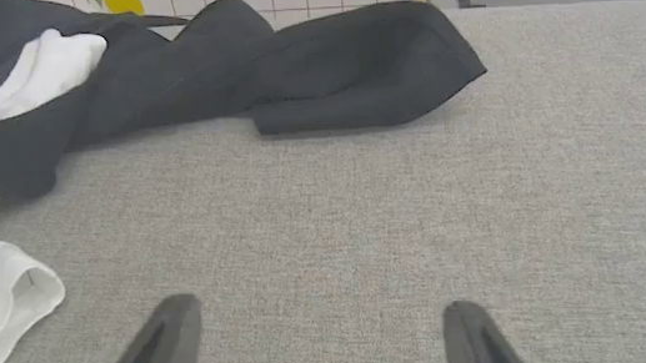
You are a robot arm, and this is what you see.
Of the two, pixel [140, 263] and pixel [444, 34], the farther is pixel [444, 34].
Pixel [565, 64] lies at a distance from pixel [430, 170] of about 114 millimeters.
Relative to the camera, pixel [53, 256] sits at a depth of 238 millimeters.
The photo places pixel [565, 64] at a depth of 329 millimeters.
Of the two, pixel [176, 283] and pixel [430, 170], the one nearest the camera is pixel [176, 283].
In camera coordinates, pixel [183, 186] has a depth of 267 millimeters.
